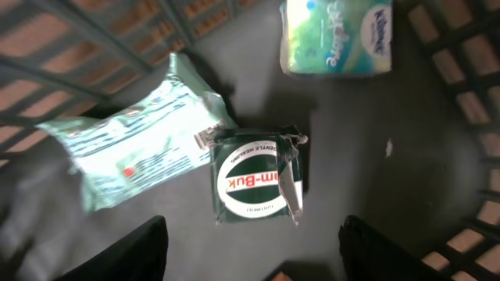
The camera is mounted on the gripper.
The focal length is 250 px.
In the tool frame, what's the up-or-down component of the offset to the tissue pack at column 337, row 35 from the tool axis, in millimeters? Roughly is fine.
Up 62 mm.

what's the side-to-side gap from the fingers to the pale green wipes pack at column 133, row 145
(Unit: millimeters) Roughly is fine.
Left 72 mm.

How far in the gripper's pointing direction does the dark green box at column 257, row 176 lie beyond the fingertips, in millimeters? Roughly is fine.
56 mm.

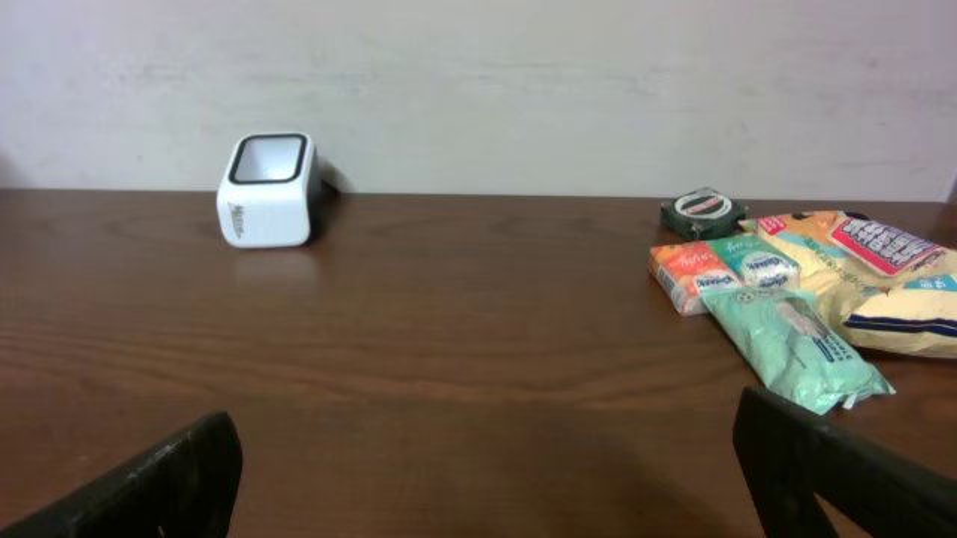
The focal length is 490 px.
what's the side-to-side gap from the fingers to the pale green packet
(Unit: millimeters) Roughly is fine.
Right 210 mm.

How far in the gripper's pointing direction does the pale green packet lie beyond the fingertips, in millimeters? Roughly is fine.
197 mm.

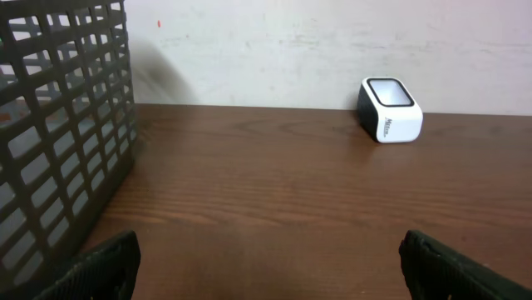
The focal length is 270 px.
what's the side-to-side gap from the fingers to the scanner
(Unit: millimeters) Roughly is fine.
Right 209 mm.

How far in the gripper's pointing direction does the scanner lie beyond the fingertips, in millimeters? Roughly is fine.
374 mm.

